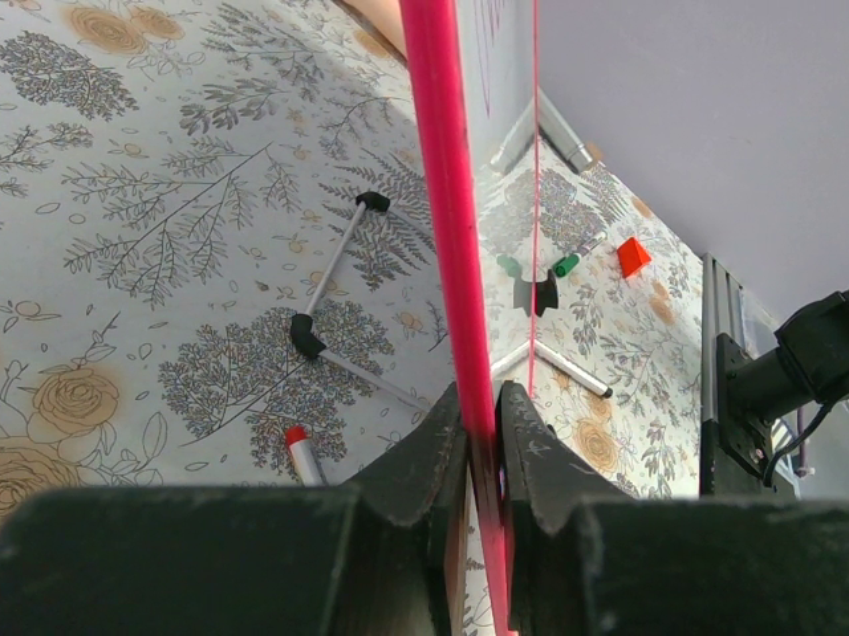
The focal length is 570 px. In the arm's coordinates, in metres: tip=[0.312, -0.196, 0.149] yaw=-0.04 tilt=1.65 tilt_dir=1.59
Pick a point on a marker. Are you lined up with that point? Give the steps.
Marker: pixel (308, 469)
Where the gripper would land if lowered straight down: (283, 572)
Gap right in the picture ≈ -0.004 m
Gap up in the picture ≈ 0.042 m
Picture right, in the arm's axes = (cos(yaw), sin(yaw)) = (cos(-0.04), sin(-0.04)) = (0.999, -0.040)
Picture up, in the arm's axes = (-sin(yaw), cos(yaw)) = (0.040, 0.999)
Move = gap right * picture right + gap up * picture up = -0.004 * (0.999, -0.040) + 0.042 * (0.040, 0.999) = (-0.002, 0.042) m
Goal = tip + move = (0.312, -0.196) + (-0.002, 0.042) = (0.310, -0.154) m
Length of the move = sqrt((-0.002)^2 + 0.042^2) = 0.042 m
Lined up (within 0.02 m)? 0.042 >= 0.02, so no
